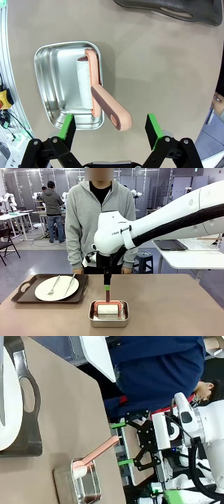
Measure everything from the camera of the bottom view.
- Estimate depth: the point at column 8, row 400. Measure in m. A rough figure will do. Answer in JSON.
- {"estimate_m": 0.55}
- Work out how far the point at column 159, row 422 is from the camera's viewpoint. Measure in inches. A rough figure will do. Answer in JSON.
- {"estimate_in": 25}
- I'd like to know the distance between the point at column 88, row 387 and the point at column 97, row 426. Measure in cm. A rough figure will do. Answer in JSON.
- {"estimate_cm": 16}
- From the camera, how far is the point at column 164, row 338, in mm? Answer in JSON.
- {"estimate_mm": 1909}
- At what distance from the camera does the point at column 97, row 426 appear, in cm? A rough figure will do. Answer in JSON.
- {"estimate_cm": 115}
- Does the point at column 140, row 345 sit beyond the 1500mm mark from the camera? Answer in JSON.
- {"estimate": true}
